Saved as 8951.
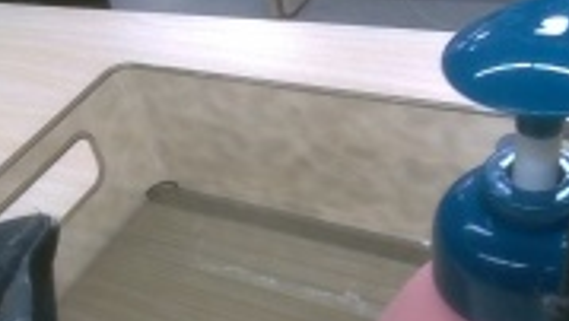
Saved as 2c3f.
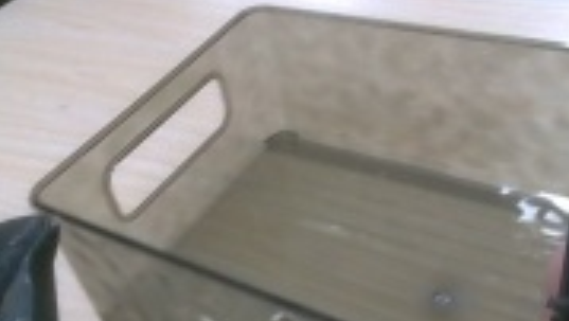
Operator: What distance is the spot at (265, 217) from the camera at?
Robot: 13.2 inches
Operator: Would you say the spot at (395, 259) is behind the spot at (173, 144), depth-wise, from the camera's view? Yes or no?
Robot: no
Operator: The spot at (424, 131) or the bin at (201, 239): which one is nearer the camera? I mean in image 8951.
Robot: the spot at (424, 131)
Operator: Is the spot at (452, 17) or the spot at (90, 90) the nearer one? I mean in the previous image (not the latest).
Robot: the spot at (90, 90)
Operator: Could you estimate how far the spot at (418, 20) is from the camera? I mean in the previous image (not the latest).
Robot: 69.2 inches
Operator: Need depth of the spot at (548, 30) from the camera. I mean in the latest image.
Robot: 16.9 inches
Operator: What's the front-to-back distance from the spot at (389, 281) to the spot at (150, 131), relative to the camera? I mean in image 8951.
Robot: 2.2 inches
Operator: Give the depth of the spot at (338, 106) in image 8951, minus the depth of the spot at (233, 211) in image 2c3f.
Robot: -1.9 inches
